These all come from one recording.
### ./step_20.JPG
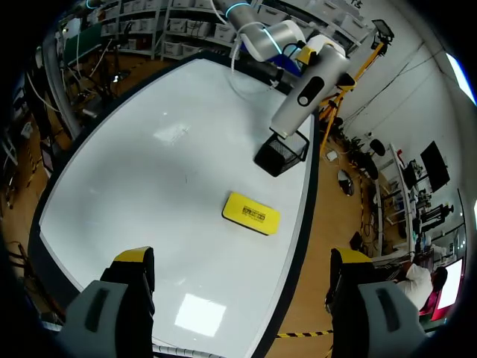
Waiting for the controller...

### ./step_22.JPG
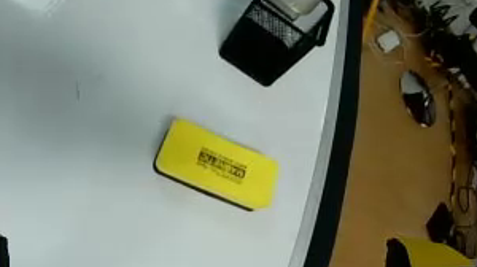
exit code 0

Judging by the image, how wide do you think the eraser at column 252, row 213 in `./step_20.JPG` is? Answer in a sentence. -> I'd say 5.2 centimetres.
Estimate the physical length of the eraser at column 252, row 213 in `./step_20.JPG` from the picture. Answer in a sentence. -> I'd put the eraser at column 252, row 213 in `./step_20.JPG` at 11.1 centimetres.
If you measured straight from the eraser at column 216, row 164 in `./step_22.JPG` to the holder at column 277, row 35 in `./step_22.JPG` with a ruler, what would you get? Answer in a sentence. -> That's roughly 13.9 centimetres.
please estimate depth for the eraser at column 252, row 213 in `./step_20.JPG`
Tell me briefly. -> 29.1 centimetres from the camera.
